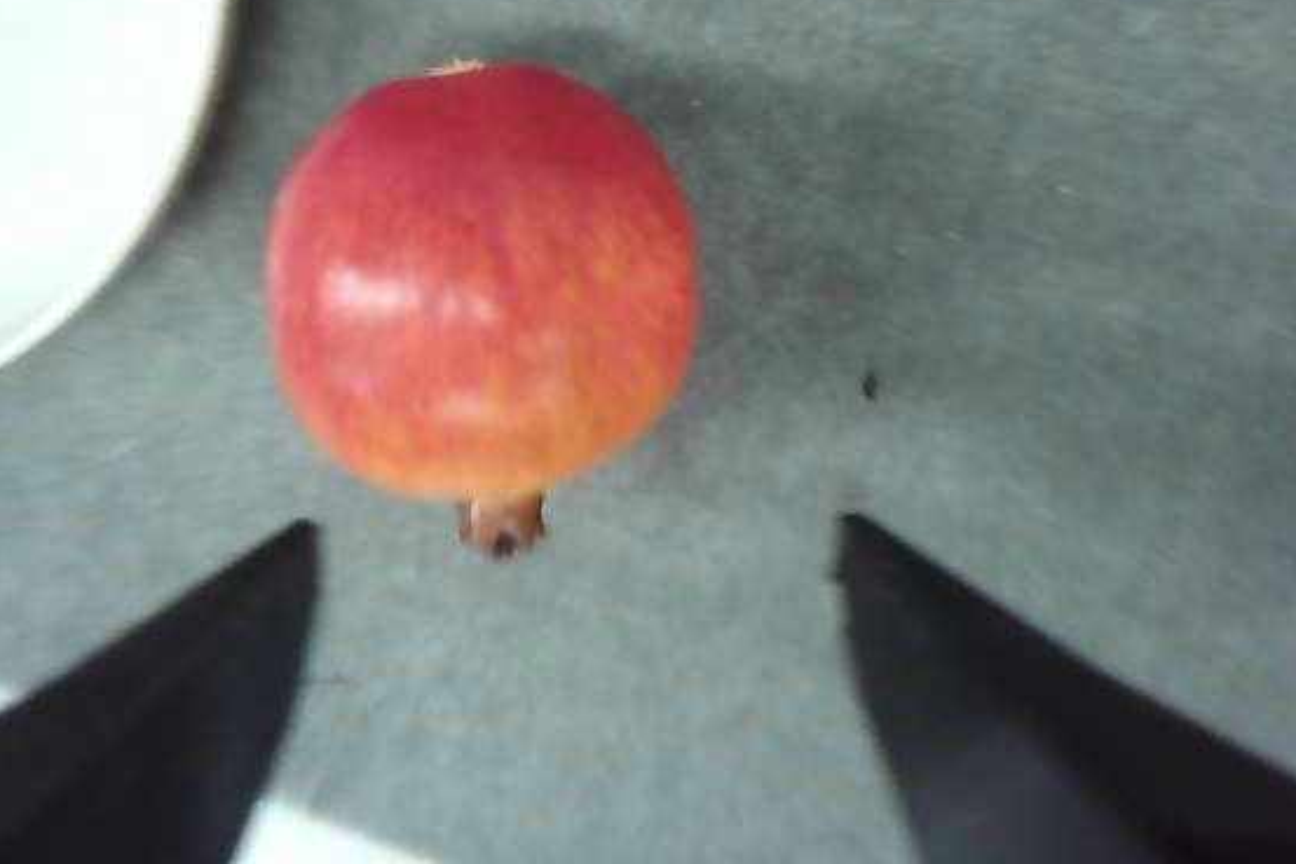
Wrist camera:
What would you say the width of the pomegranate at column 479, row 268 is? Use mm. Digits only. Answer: 77
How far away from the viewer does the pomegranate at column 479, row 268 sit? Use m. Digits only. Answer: 0.158
